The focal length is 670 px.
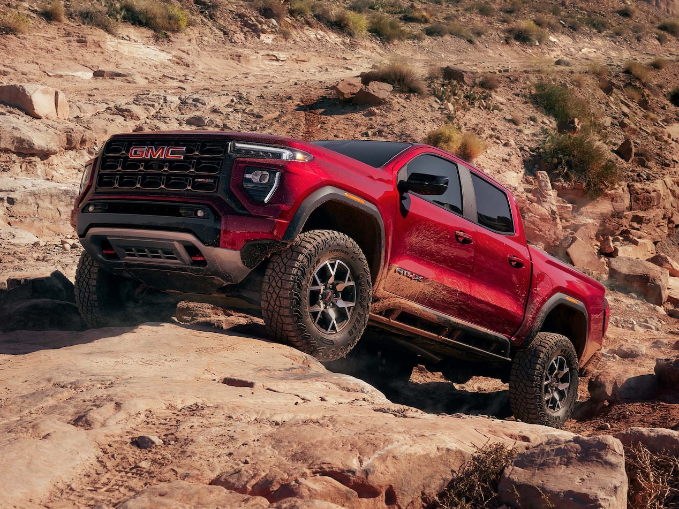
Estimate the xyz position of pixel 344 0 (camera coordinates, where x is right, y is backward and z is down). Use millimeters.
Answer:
(272, -35969, -13616)

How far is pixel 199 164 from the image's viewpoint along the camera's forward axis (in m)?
4.32

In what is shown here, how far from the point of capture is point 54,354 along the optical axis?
4.29 m

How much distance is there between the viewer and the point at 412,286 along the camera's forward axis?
5.09 meters

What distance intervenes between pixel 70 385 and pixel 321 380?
1.44m

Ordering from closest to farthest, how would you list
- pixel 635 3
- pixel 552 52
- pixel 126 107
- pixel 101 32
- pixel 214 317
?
pixel 214 317 < pixel 126 107 < pixel 101 32 < pixel 552 52 < pixel 635 3

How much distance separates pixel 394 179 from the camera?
5.00 metres

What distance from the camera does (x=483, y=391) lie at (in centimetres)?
819

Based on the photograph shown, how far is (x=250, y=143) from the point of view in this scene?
434 cm

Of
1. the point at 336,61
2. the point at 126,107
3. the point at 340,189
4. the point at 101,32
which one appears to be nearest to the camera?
the point at 340,189

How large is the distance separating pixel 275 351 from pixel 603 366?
22.4 feet

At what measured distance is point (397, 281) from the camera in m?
5.00

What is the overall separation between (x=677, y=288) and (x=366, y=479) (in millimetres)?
16683

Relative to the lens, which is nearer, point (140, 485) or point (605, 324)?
point (140, 485)

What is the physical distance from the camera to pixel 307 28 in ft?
91.4

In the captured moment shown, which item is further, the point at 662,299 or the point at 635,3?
the point at 635,3

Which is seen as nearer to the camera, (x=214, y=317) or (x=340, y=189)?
(x=340, y=189)

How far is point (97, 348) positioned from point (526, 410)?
12.7 ft

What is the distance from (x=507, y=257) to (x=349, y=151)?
1711 millimetres

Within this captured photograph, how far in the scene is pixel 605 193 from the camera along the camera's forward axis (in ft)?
61.9

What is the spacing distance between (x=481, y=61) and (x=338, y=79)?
12249mm

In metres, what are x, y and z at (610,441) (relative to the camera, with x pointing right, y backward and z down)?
(1.18, -2.93, 0.82)

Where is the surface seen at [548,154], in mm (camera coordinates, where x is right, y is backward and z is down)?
(5981, -19219, -2864)
